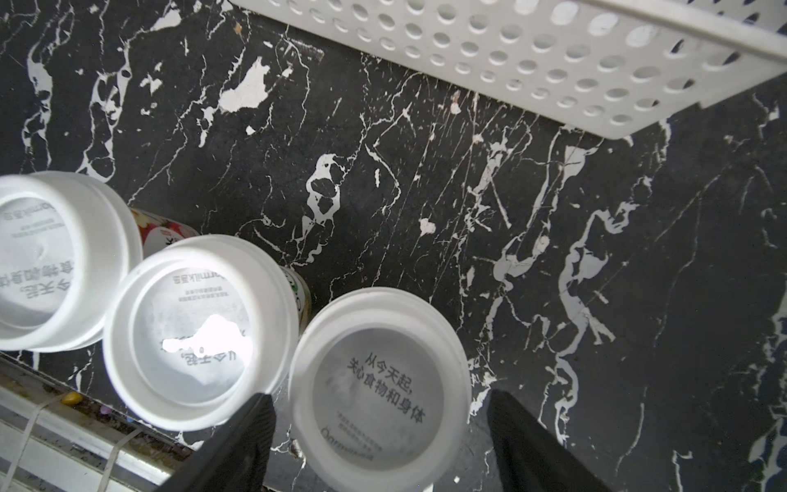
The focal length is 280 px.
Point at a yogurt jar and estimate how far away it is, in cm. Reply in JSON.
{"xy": [379, 366], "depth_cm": 11.1}
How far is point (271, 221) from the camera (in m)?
0.183
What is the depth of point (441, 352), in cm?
9.8
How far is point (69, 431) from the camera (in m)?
0.185
